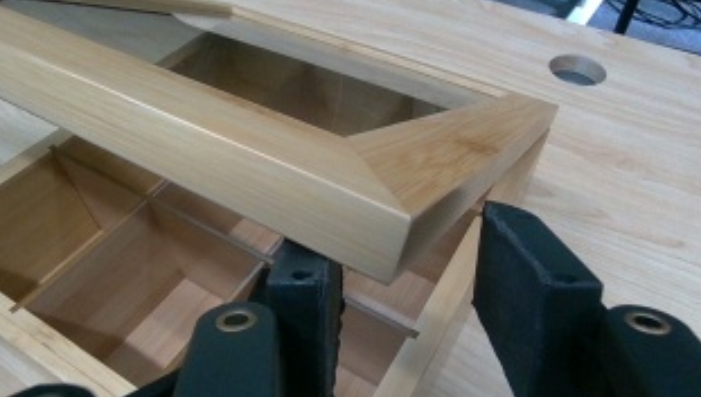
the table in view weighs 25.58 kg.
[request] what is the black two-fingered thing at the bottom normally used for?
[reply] gripping and holding objects
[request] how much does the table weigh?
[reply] 25.58 kg
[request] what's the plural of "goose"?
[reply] geese
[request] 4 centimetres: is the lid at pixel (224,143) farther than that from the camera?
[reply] Yep
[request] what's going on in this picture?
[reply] a black gripper is at the edge of a light wooden box split into compartments, with its framed see-through lid partly open, on a wood-look table.
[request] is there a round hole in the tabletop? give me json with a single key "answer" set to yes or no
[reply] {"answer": "yes"}
